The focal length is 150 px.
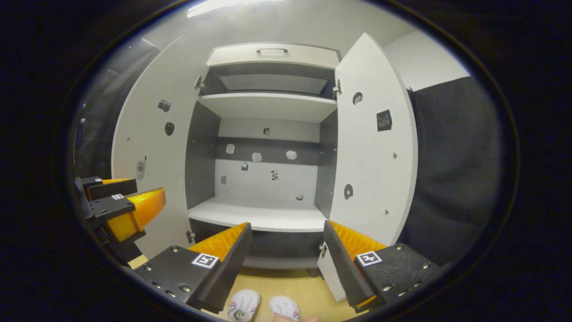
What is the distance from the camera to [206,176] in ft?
1.825

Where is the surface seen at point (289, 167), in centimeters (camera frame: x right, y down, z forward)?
(1.1, 1.8, 66.9)

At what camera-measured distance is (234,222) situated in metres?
0.402

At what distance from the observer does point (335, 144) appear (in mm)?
445

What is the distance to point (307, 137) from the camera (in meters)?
0.670

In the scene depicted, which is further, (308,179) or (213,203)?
(308,179)

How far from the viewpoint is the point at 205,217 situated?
0.391 metres

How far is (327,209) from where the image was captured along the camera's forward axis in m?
0.491

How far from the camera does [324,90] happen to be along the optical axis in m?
0.554

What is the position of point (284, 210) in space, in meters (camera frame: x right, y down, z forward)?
(-0.009, 0.217, 0.566)

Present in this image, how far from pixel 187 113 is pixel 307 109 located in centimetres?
40.9

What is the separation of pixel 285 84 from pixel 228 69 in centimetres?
26.7

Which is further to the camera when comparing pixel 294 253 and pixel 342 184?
pixel 294 253

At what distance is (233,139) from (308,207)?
0.509 meters

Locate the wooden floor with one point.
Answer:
(304,286)

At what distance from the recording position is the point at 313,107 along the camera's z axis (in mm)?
451

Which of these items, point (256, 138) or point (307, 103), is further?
point (256, 138)

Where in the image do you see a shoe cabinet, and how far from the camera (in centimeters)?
[268, 107], 48.5 centimeters

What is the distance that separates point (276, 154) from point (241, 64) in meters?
0.472
